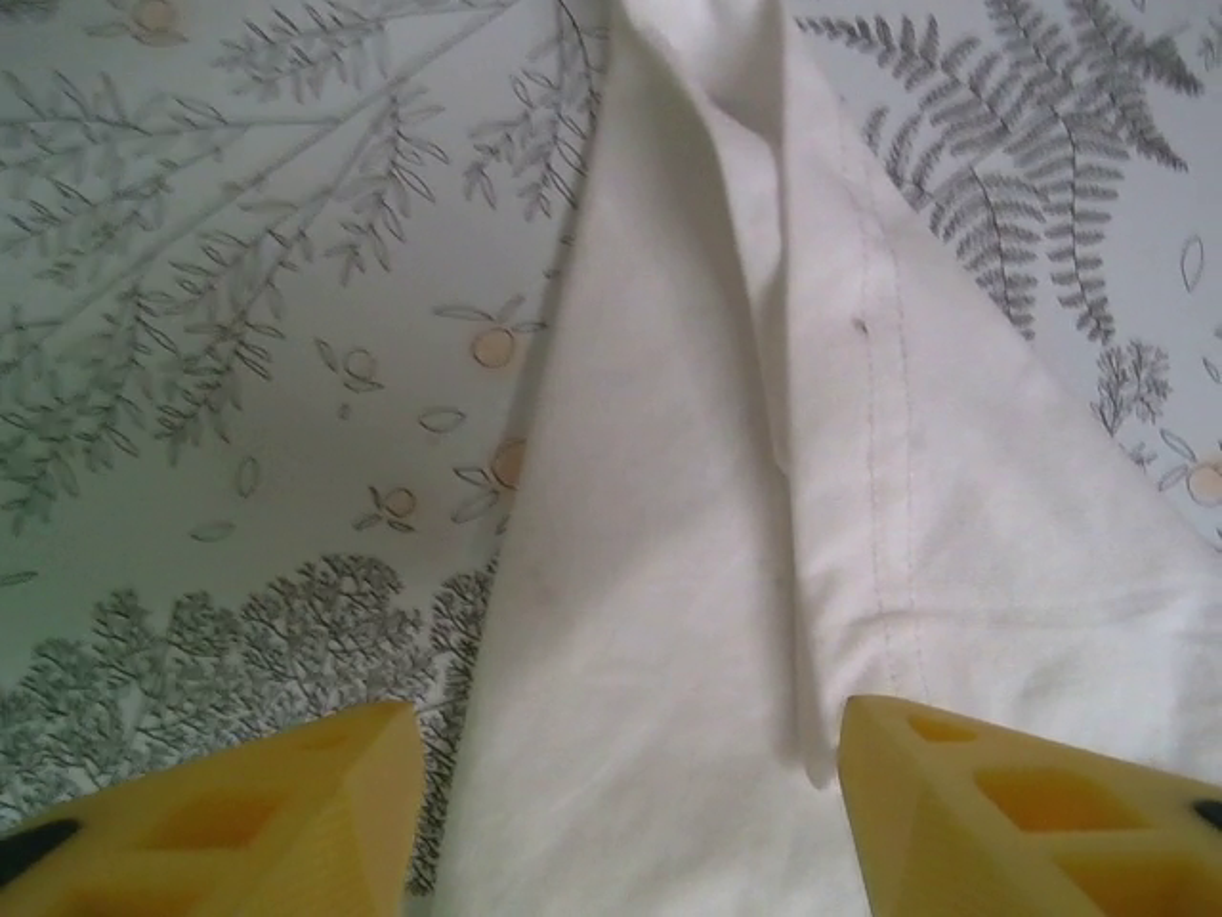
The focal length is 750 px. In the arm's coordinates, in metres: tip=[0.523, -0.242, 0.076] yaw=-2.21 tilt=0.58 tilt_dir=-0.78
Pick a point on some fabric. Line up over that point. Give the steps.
Fabric: pixel (812, 488)
Going straight down, the gripper lands at: (605, 668)
Error right in the picture ≈ 0.044 m
Error up in the picture ≈ 0.035 m
Picture right, in the arm's axes = (cos(yaw), sin(yaw)) = (cos(-2.21), sin(-2.21)) = (-0.597, -0.803)
Picture up, in the arm's axes = (-sin(yaw), cos(yaw)) = (0.803, -0.597)
Move = error right · picture right + error up · picture up = 0.044 · (-0.597, -0.803) + 0.035 · (0.803, -0.597) = (0.002, -0.056) m
Target = tip + move = (0.523, -0.242) + (0.002, -0.056) = (0.525, -0.298) m
Length of the move = √(0.002² + (-0.056)²) = 0.056 m
Lined up before the move (within 0.02 m)? 0.056 ≥ 0.02, so no
